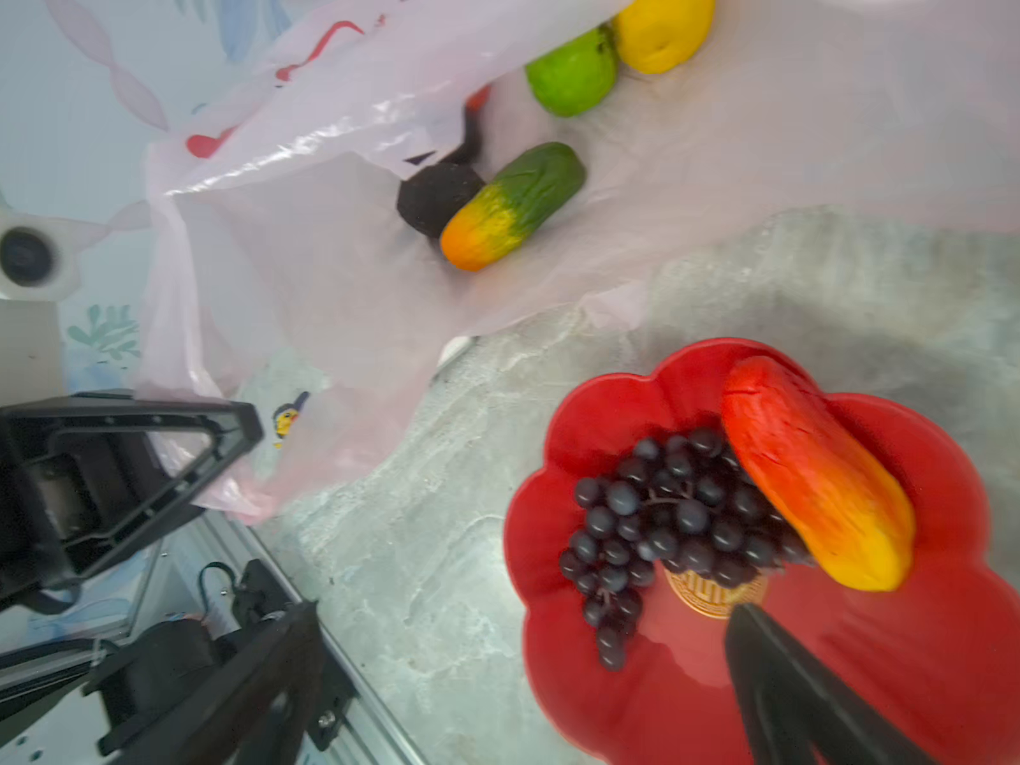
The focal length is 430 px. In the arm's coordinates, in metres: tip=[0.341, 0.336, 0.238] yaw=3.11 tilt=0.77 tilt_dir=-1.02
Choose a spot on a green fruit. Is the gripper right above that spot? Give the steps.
Green fruit: pixel (572, 75)
Spot straight below the gripper: (664, 520)
Gap right in the picture ≈ -0.045 m
Gap up in the picture ≈ 0.286 m
Picture right, in the arm's axes = (cos(yaw), sin(yaw)) = (cos(3.11), sin(3.11)) = (-1.000, 0.032)
Picture up, in the arm's axes = (-sin(yaw), cos(yaw)) = (-0.032, -1.000)
Move = gap right × picture right + gap up × picture up = -0.045 × (-1.000, 0.032) + 0.286 × (-0.032, -1.000) = (0.036, -0.287) m
Goal = tip + move = (0.341, 0.336) + (0.036, -0.287) = (0.377, 0.049) m
Distance to move = √(0.036² + (-0.287)²) = 0.289 m
Lined up (within 0.02 m)? 0.289 ≥ 0.02, so no
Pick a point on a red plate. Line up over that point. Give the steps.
Red plate: pixel (942, 649)
Spot straight below the gripper: (664, 520)
Gap right in the picture ≈ 0.121 m
Gap up in the picture ≈ -0.048 m
Picture right, in the arm's axes = (cos(yaw), sin(yaw)) = (cos(3.11), sin(3.11)) = (-1.000, 0.032)
Picture up, in the arm's axes = (-sin(yaw), cos(yaw)) = (-0.032, -1.000)
Move = gap right × picture right + gap up × picture up = 0.121 × (-1.000, 0.032) + (-0.048) × (-0.032, -1.000) = (-0.119, 0.052) m
Goal = tip + move = (0.341, 0.336) + (-0.119, 0.052) = (0.222, 0.388) m
Distance to move = √((-0.119)² + 0.052²) = 0.130 m
Lined up to begin with (within 0.02 m)? 0.130 ≥ 0.02, so no
